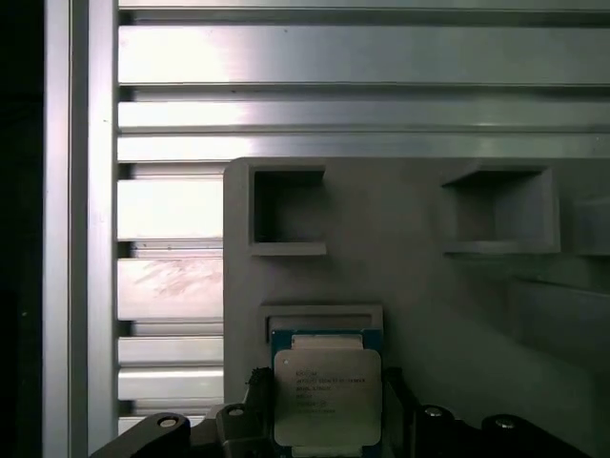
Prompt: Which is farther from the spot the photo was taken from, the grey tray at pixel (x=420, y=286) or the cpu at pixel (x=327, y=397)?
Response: the grey tray

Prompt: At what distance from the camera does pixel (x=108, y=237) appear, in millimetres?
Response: around 189 mm

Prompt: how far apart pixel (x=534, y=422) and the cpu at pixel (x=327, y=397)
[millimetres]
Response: around 117 mm

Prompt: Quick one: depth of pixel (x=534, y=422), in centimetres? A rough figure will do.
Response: around 19 cm

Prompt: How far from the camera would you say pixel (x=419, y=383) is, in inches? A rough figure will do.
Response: around 7 in

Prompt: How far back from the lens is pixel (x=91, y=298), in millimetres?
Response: around 189 mm

